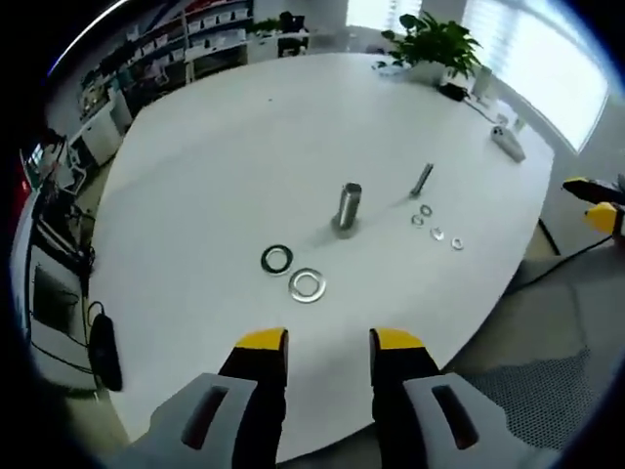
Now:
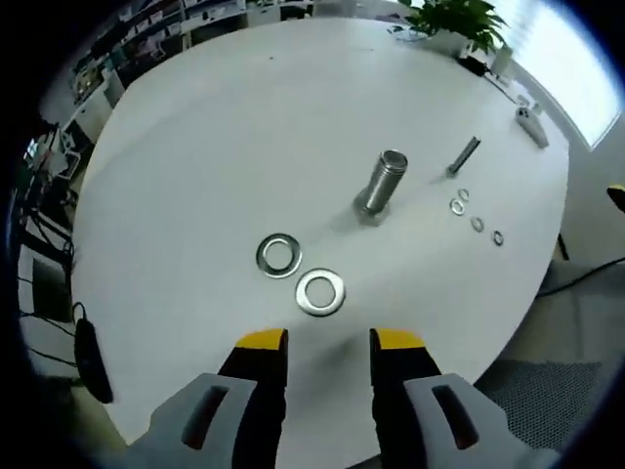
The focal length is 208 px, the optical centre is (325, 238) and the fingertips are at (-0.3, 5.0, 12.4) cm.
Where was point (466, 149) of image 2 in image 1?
[422, 175]
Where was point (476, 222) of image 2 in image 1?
[435, 232]
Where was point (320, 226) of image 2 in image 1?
[307, 237]
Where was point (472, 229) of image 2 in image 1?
[432, 238]
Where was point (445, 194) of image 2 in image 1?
[408, 211]
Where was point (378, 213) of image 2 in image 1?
[348, 229]
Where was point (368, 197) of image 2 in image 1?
[340, 218]
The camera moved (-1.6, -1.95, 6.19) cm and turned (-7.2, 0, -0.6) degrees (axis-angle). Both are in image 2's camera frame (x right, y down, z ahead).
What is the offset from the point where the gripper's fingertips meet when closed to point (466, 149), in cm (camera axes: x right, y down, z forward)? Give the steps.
Match in image 1: (422, 175)
Lens distortion: too large to triangulate
Depth by eye: about 16.1 cm
Right of the camera: about 14.3 cm
Down from the camera: about -9.0 cm
From the fingertips = (right, down, depth) - fingertips = (14.3, -9.0, 16.1) - (-0.3, 5.0, 12.4) = (14.6, -14.0, 3.7) cm
If I closed now, would that point be between the fingertips? no
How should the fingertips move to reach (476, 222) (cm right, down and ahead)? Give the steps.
Match in image 1: (435, 232)
Lens distortion: too large to triangulate
Depth by eye: about 17.9 cm
Right of the camera: about 16.1 cm
Down from the camera: about -1.8 cm
From the fingertips = (right, down, depth) - fingertips = (16.1, -1.8, 17.9) - (-0.3, 5.0, 12.4) = (16.4, -6.8, 5.5) cm
If I closed now, would that point be between the fingertips? no
